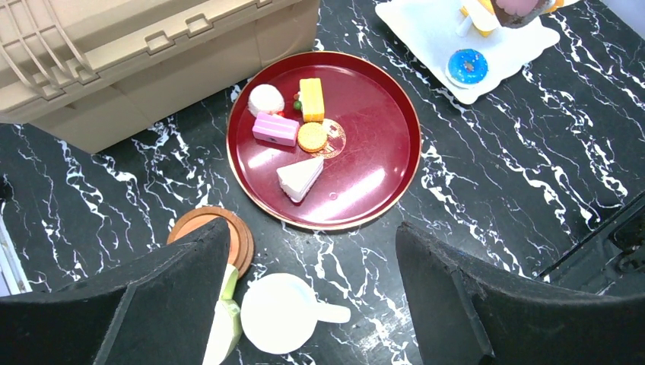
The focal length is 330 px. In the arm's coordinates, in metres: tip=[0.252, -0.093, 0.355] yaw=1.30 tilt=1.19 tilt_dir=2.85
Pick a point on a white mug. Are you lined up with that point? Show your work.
White mug: pixel (283, 311)
Where the gripper would land, going straight down: (301, 269)
Gap right in the picture ~ -0.021 m
Gap up in the picture ~ -0.051 m
Picture right, in the arm's axes = (cos(yaw), sin(yaw)) = (cos(1.30), sin(1.30)) = (0.267, 0.964)
Picture up, in the arm's axes = (-sin(yaw), cos(yaw)) = (-0.964, 0.267)
Move = gap right * picture right + gap up * picture up = -0.021 * (0.267, 0.964) + (-0.051) * (-0.964, 0.267) = (0.044, -0.034) m
New position = tip + move = (0.252, -0.093) + (0.044, -0.034) = (0.296, -0.127) m
Length of the move = sqrt(0.044**2 + (-0.034)**2) = 0.056 m
Lined up (within 0.02 m)? 0.056 >= 0.02, so no
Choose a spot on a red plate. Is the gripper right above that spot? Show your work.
Red plate: pixel (373, 151)
Where the gripper would land, going straight down: (301, 269)
Gap right in the picture ~ 0.111 m
Gap up in the picture ~ 0.183 m
Picture right, in the arm's axes = (cos(yaw), sin(yaw)) = (cos(1.30), sin(1.30)) = (0.267, 0.964)
Picture up, in the arm's axes = (-sin(yaw), cos(yaw)) = (-0.964, 0.267)
Move = gap right * picture right + gap up * picture up = 0.111 * (0.267, 0.964) + 0.183 * (-0.964, 0.267) = (-0.147, 0.156) m
New position = tip + move = (0.252, -0.093) + (-0.147, 0.156) = (0.105, 0.063) m
Length of the move = sqrt((-0.147)**2 + 0.156**2) = 0.214 m
Lined up (within 0.02 m)? 0.214 >= 0.02, so no
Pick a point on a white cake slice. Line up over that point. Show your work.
White cake slice: pixel (299, 175)
Where the gripper would land, going straight down: (301, 269)
Gap right in the picture ~ -0.006 m
Gap up in the picture ~ 0.127 m
Picture right, in the arm's axes = (cos(yaw), sin(yaw)) = (cos(1.30), sin(1.30)) = (0.267, 0.964)
Picture up, in the arm's axes = (-sin(yaw), cos(yaw)) = (-0.964, 0.267)
Move = gap right * picture right + gap up * picture up = -0.006 * (0.267, 0.964) + 0.127 * (-0.964, 0.267) = (-0.124, 0.028) m
New position = tip + move = (0.252, -0.093) + (-0.124, 0.028) = (0.128, -0.065) m
Length of the move = sqrt((-0.124)**2 + 0.028**2) = 0.127 m
Lined up before moving (within 0.02 m)? 0.127 >= 0.02, so no
